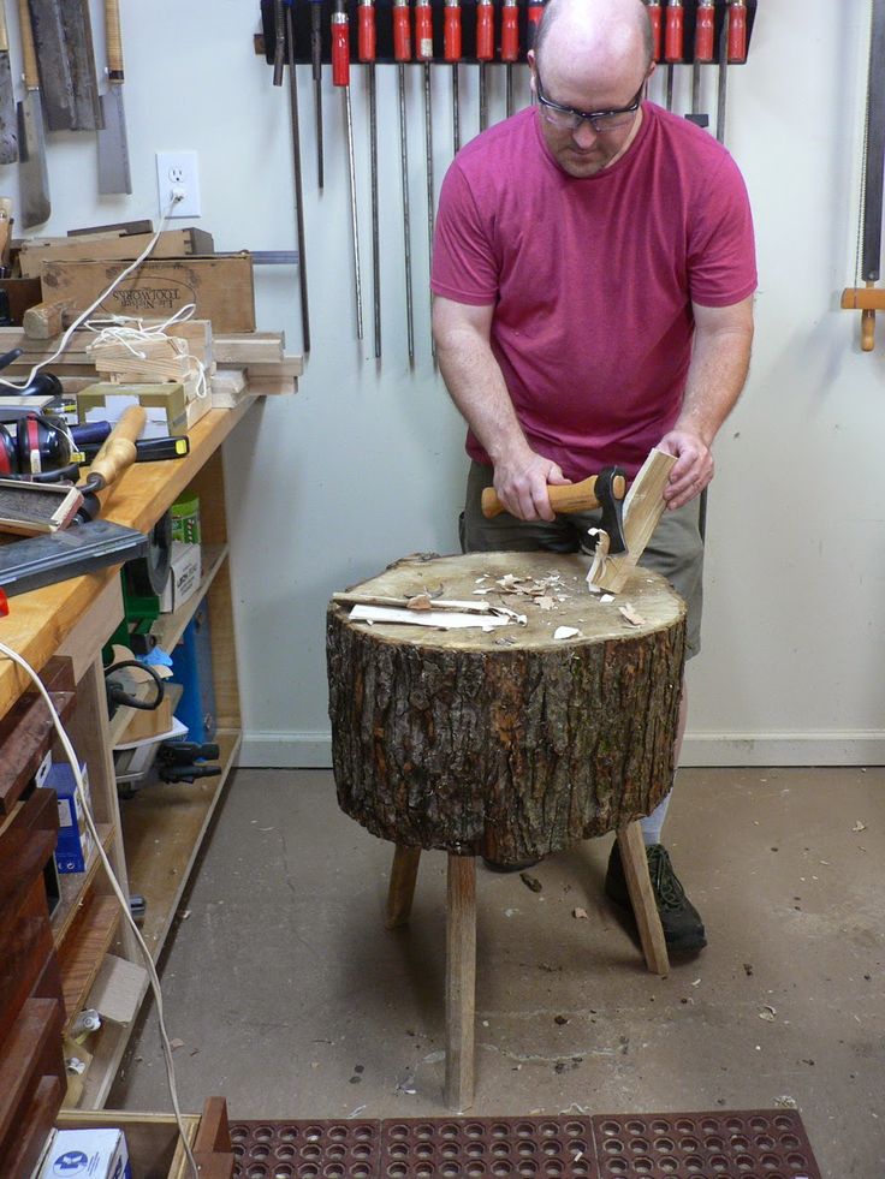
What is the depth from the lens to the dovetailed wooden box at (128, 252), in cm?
221.1
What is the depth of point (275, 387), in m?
2.27
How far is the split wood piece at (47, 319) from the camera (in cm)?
208.6
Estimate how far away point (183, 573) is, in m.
2.21
